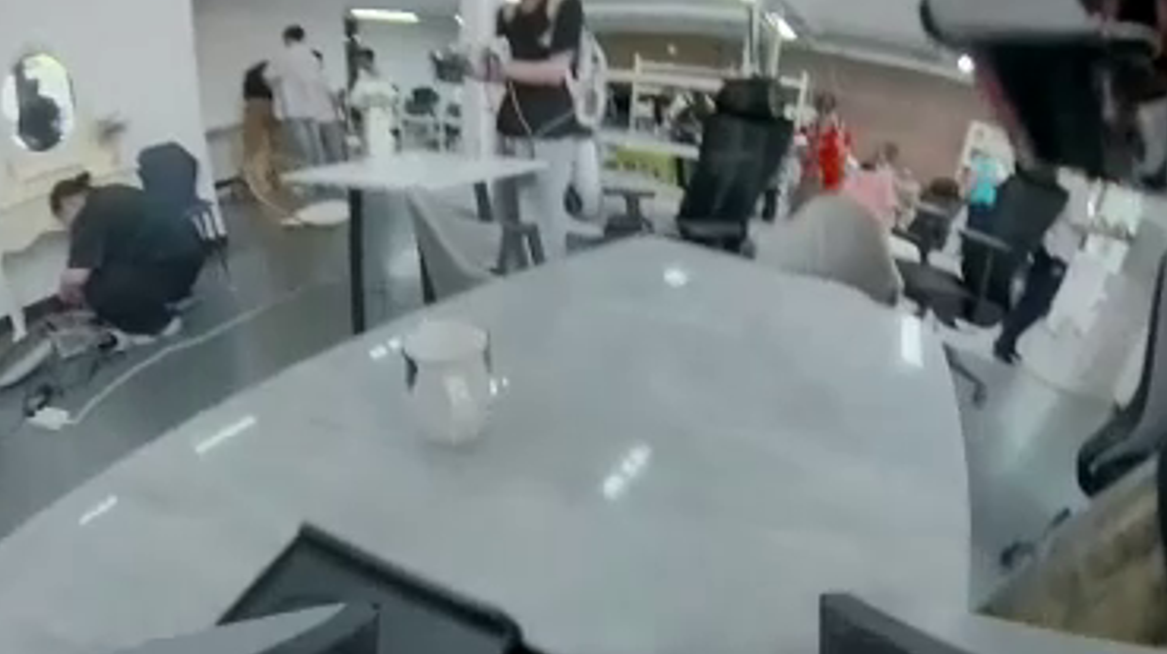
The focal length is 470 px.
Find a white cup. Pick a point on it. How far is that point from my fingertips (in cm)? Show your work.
Where the fingertips would meet: at (638, 591), depth ≈ 11.0 cm
White cup: at (447, 355), depth ≈ 37.1 cm
Ahead = object depth - fingertip depth = 37.1 - 11.0 = 26.1 cm
Right of the fingertips ≈ -13.5 cm
Down from the fingertips ≈ -6.7 cm
Straight-line distance = √(ahead² + right² + down²) = √(26.1² + (-13.5)² + (-6.7)²) = 30.1 cm
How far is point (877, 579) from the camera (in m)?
0.329
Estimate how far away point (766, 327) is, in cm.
69.6
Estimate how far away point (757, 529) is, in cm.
37.2
